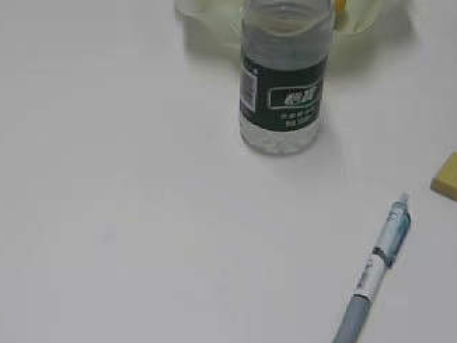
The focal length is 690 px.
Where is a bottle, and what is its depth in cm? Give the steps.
Pixel: (288, 7)
Edges: (243, 29), (332, 33)
Size in pixels = √((332 − 243)² + (33 − 29)²) = 89 px
Real size ≈ 5.6 cm
Distance from the camera = focal length × real size ÷ size in pixels = 690 × 5.6 ÷ 89 = 43.4 cm
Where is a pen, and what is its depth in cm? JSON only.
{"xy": [397, 224], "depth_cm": 44.5}
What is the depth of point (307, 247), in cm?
44.4
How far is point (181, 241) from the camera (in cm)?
45.1
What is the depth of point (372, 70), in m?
0.563
